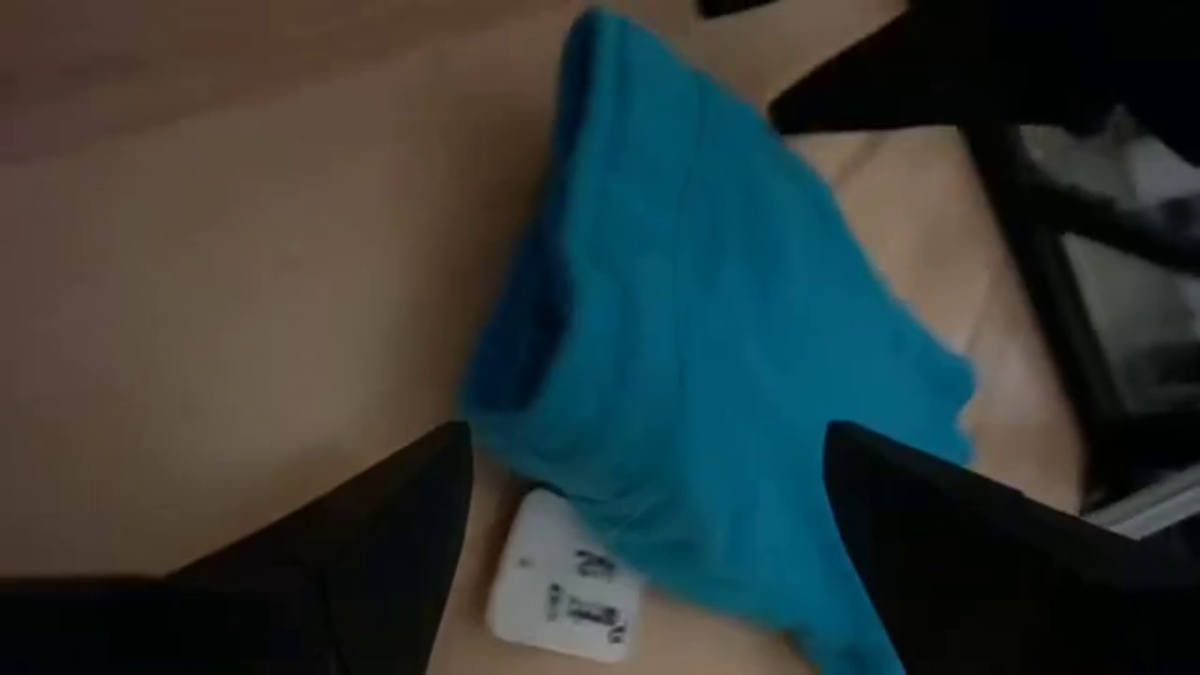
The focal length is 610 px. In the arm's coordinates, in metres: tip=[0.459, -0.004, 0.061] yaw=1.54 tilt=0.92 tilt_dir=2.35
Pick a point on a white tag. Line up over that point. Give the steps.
White tag: pixel (561, 585)
Where the gripper would land: (571, 458)
Offset right in the image ≈ 0.020 m
Offset up in the image ≈ -0.029 m
Image right, in the arm's axes = (cos(yaw), sin(yaw)) = (cos(1.54), sin(1.54)) = (0.031, 1.000)
Image up, in the arm's axes = (-sin(yaw), cos(yaw)) = (-1.000, 0.031)
Move = offset right * image right + offset up * image up = 0.020 * (0.031, 1.000) + (-0.029) * (-1.000, 0.031) = (0.030, 0.019) m
Target = tip + move = (0.459, -0.004) + (0.030, 0.019) = (0.489, 0.015) m
Distance to move = sqrt(0.030^2 + 0.019^2) = 0.036 m
Lined up before the move (within 0.02 m)? 0.036 >= 0.02, so no
